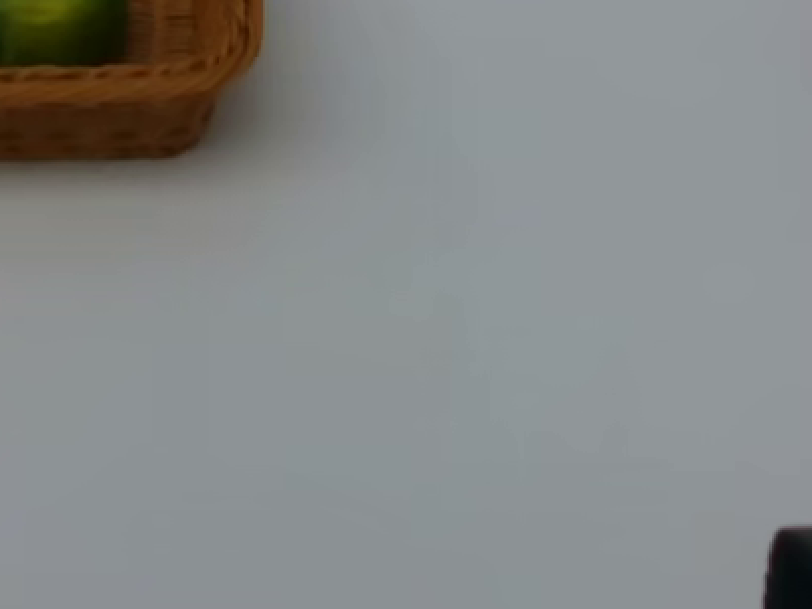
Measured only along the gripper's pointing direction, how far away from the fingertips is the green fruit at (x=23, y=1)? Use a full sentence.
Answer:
The approach depth from the fingertips to the green fruit at (x=23, y=1) is about 43.5 cm.
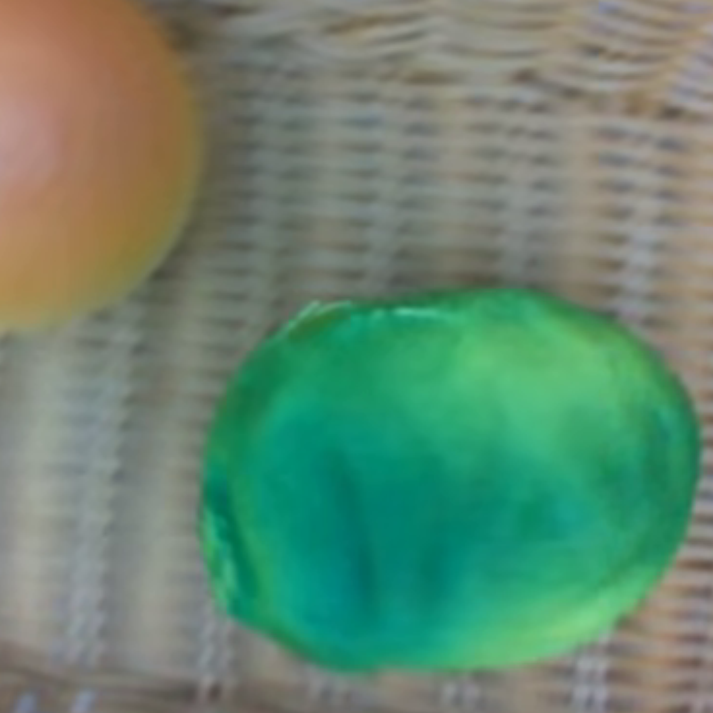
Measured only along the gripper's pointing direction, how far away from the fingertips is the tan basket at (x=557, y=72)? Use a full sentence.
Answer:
The approach depth from the fingertips to the tan basket at (x=557, y=72) is about 12.5 cm.
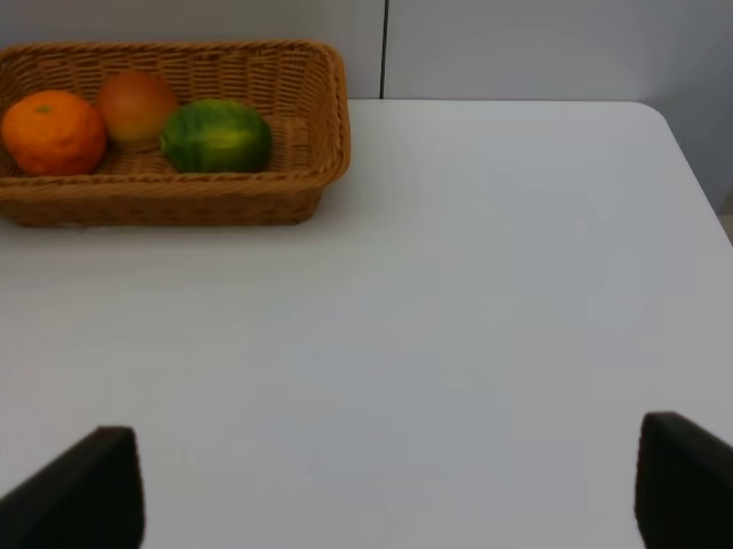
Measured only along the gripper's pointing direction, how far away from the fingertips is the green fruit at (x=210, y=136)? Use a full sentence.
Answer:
The approach depth from the fingertips to the green fruit at (x=210, y=136) is about 42.3 cm.
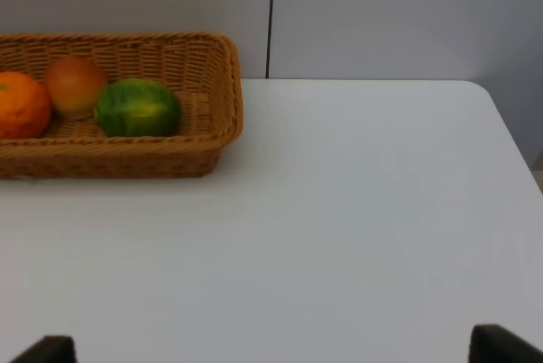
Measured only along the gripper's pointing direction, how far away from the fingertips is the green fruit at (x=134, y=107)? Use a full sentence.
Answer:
The approach depth from the fingertips to the green fruit at (x=134, y=107) is about 42.4 cm.
